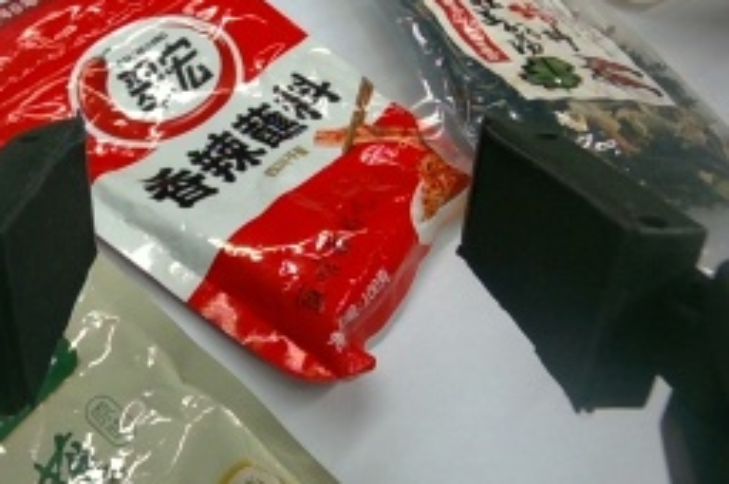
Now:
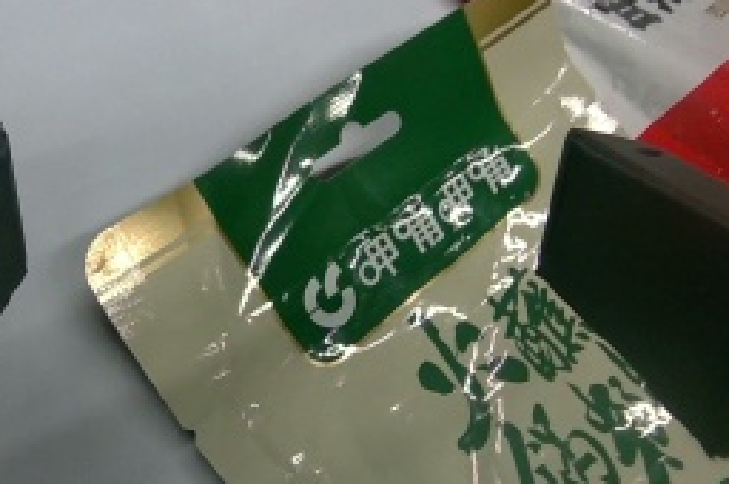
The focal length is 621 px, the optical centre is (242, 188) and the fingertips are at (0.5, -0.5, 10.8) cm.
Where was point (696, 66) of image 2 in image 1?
[232, 224]
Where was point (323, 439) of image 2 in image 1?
out of view
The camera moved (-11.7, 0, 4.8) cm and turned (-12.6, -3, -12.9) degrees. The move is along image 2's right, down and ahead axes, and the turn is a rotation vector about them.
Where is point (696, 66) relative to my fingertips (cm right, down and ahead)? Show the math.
In image 1: (232, 224)
Lens distortion: small
Without the rotation = (232, 224) rotated by (12.6, 3, 12.9) degrees = (272, 88)
Shift in x = 272 - 696 = -424 px
Pixels from centre = 272 - 242 = 30 px
Depth = (focal length · move right - pixels from centre · move ahead) / shift = (621 · (-11.7) - 30 · 4.8) / (-424) = (-7265.7 - 144) / (-424) = -7409.7 / (-424) = 17.5 cm
Right of the camera ≈ 13.0 cm
Down from the camera ≈ -3.5 cm
From the fingertips = (right, down, depth) - fingertips = (13.0, -3.5, 17.5) - (0.5, -0.5, 10.8) = (12.5, -3.0, 6.7) cm
Between the fingers? no
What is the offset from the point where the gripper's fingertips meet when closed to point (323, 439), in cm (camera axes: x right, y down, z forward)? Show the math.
In image 1: out of view, so can't triangulate
Depth by eye ≈ 12.1 cm
Right of the camera = (x - centre x) · depth / focal length = (323 - 242) · 12.1 / 621 = 1.6 cm
Down from the camera = (y - centre y) · depth / focal length = (439 - 188) · 12.1 / 621 = 4.9 cm
From the fingertips = (right, down, depth) - fingertips = (1.6, 4.9, 12.1) - (0.5, -0.5, 10.8) = (1.1, 5.4, 1.3) cm
Between the fingers? no
